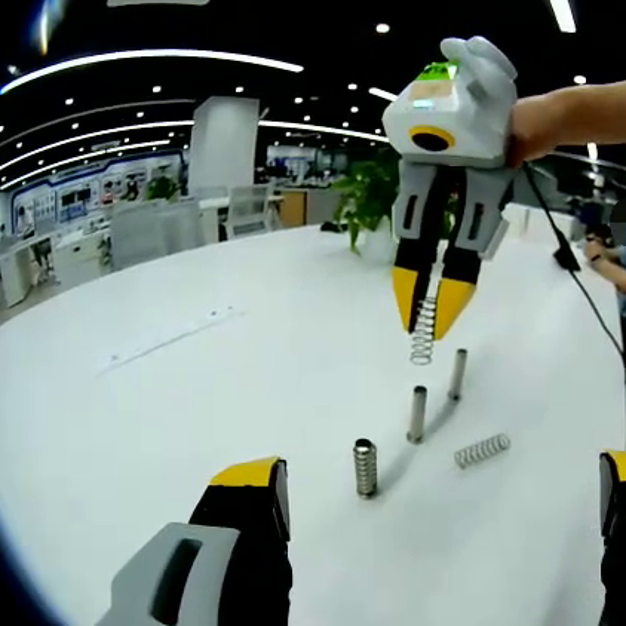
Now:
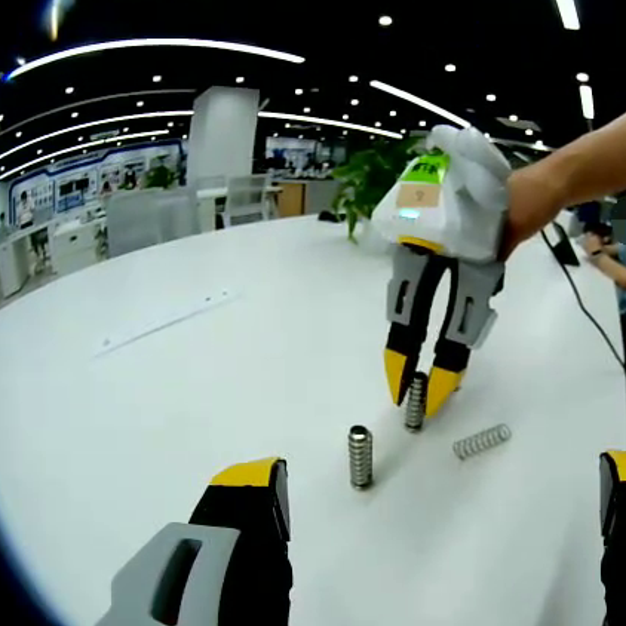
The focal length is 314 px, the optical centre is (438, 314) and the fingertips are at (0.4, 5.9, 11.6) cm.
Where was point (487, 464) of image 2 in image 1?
[488, 473]
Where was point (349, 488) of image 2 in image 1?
[355, 497]
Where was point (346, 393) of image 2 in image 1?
[350, 406]
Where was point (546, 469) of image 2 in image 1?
[546, 476]
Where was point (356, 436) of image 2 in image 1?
[361, 449]
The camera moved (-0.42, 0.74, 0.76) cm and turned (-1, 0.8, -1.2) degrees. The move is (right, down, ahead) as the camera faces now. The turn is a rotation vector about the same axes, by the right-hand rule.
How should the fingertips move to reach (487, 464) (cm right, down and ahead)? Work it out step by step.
In image 1: (488, 473)
Lens distortion: too large to triangulate
Depth by eye ≈ 23.9 cm
Right of the camera ≈ 4.1 cm
Down from the camera ≈ 12.6 cm
From the fingertips = (right, down, depth) - fingertips = (4.1, 12.6, 23.9) - (0.4, 5.9, 11.6) = (3.7, 6.7, 12.3) cm
Between the fingers? no
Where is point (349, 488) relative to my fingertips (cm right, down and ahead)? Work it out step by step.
In image 1: (355, 497)
Lens distortion: too large to triangulate
Depth by eye ≈ 19.9 cm
Right of the camera ≈ -6.6 cm
Down from the camera ≈ 12.8 cm
From the fingertips = (right, down, depth) - fingertips = (-6.6, 12.8, 19.9) - (0.4, 5.9, 11.6) = (-7.0, 6.9, 8.3) cm
Between the fingers? no
